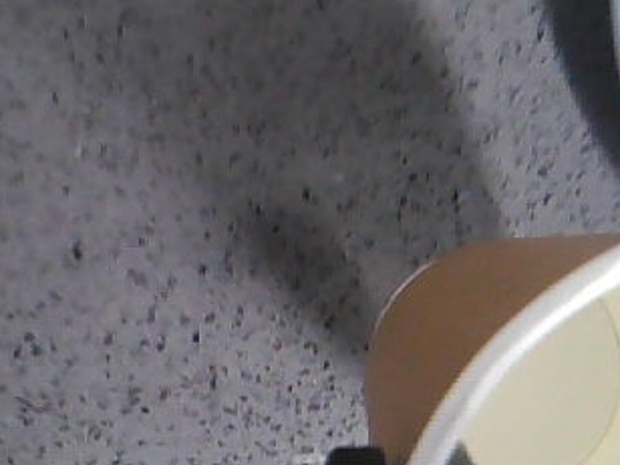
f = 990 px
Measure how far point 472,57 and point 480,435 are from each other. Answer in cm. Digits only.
10.2

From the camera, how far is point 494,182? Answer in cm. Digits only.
25.7

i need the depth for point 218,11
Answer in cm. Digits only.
25.0

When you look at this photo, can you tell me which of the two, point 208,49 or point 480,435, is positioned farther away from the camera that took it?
point 208,49

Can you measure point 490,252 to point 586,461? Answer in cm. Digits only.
5.3

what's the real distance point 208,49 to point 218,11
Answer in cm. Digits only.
1.0

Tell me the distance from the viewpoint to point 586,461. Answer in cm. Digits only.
20.4

